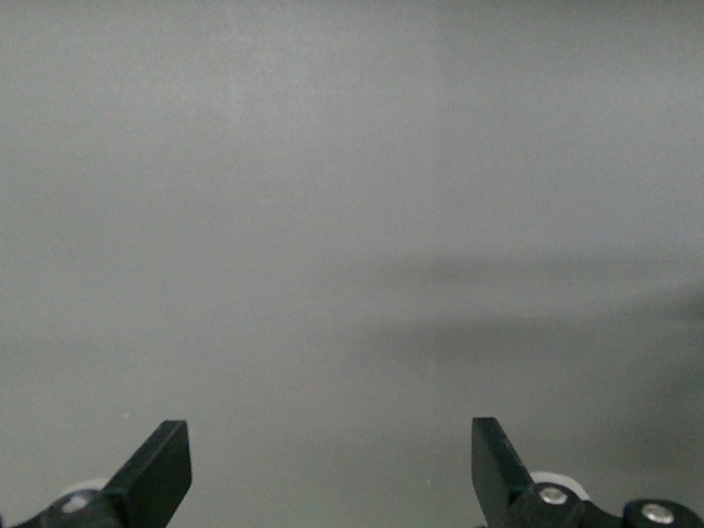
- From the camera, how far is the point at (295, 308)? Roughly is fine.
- approx. 22 in
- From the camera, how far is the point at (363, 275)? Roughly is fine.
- approx. 22 in
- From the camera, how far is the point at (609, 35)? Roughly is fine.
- approx. 19 in
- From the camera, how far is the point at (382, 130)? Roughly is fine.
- approx. 20 in
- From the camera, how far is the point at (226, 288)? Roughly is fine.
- approx. 22 in
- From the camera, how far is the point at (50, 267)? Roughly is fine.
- approx. 22 in
